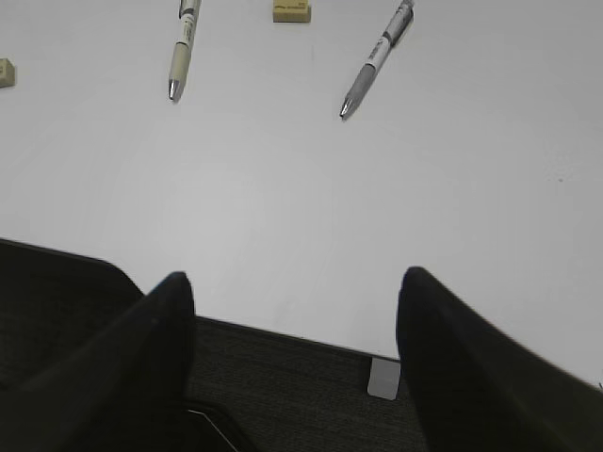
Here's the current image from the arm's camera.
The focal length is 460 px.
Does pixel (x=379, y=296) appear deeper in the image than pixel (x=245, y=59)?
Nope.
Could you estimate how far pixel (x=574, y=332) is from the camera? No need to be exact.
31 centimetres.
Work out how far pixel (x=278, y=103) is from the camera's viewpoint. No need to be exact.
38 centimetres.
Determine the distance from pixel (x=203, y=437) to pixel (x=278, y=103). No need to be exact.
69 centimetres.
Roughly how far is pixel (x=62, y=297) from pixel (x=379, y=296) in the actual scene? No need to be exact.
89 centimetres.
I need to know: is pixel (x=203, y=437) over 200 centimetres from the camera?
Nope.
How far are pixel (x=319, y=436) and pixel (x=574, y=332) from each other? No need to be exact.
73 centimetres.
